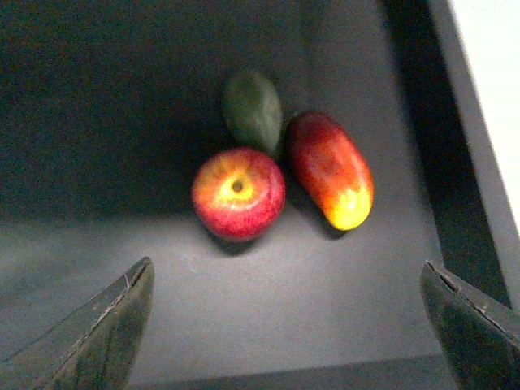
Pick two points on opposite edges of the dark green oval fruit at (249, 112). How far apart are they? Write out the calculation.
Actual size ≈ 5.9 cm
Edges: (222, 112), (282, 112)
Size in pixels = 282 - 222 = 60 px
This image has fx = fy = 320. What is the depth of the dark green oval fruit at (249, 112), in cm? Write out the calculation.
Depth = focal length · actual size / size in pixels = 320 · 5.9 / 60 = 31.5 cm
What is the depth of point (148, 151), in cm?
32.5
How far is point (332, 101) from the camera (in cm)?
36.9
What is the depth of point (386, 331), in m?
0.30
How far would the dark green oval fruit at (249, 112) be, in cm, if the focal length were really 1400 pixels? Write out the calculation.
Depth = focal length · actual size / size in pixels = 1400 · 5.9 / 60 = 137.7 cm
